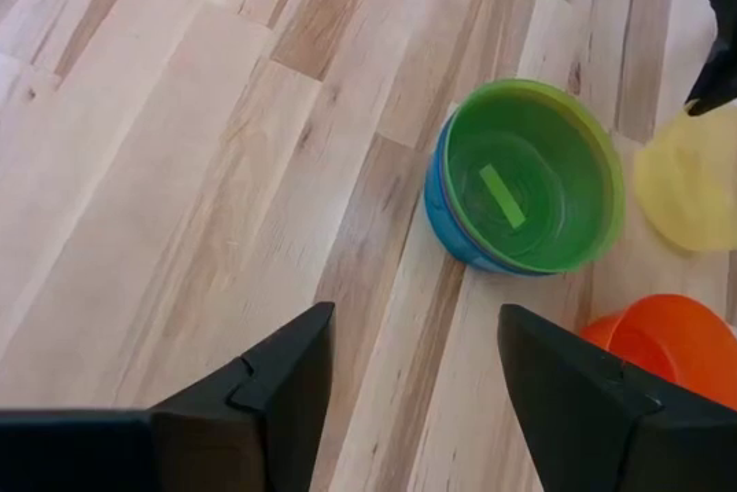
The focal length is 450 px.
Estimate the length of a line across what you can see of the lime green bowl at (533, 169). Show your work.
Actual size ~ 11.6 cm
Edges: (533, 81), (533, 271)
Size in the image = 271 - 81 = 190 px
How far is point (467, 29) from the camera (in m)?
0.35
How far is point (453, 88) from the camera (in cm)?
33.0
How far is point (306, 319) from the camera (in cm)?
9.5
